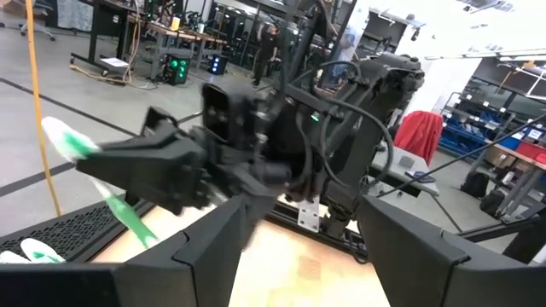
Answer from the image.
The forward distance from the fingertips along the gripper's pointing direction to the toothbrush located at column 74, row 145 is 6.5 centimetres.
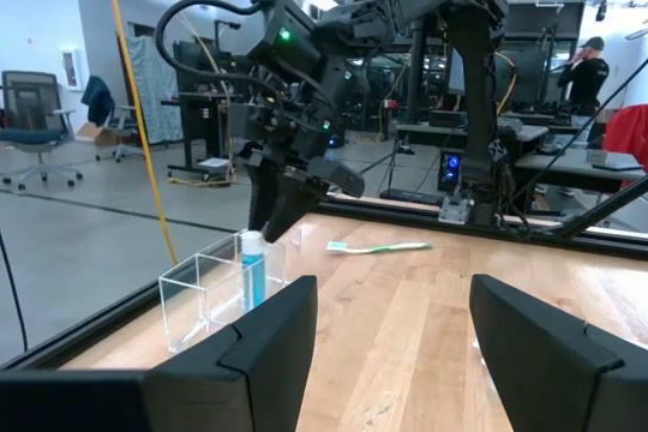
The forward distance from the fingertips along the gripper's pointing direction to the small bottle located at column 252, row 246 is 26.1 centimetres.
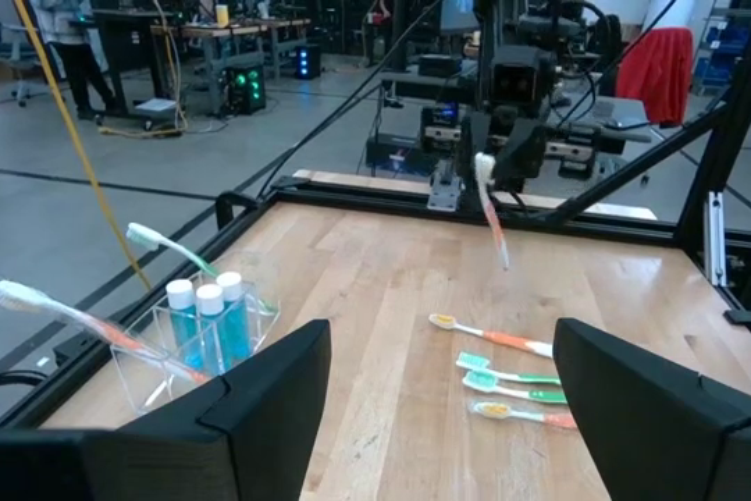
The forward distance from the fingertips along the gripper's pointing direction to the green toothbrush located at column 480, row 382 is 29.0 centimetres.
